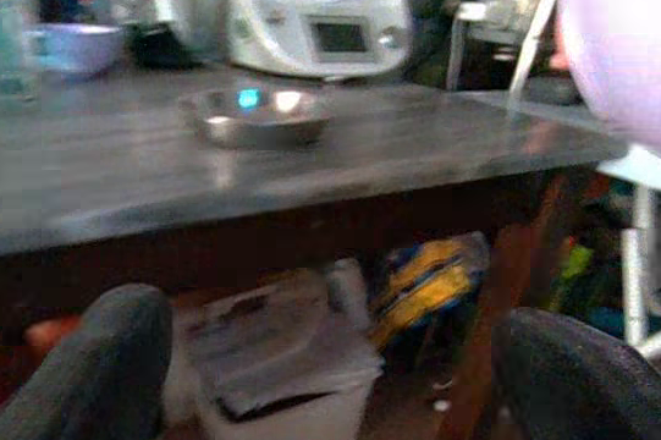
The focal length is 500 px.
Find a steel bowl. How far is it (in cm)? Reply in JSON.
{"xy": [275, 125], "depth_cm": 44.5}
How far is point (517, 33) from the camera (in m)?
0.893
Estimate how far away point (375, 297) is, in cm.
110.8
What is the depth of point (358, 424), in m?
1.034
